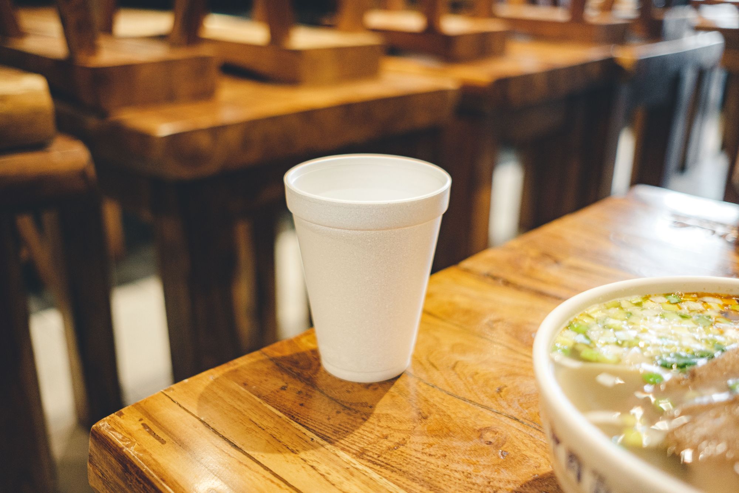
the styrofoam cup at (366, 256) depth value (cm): 44.3
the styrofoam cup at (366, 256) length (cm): 11.5
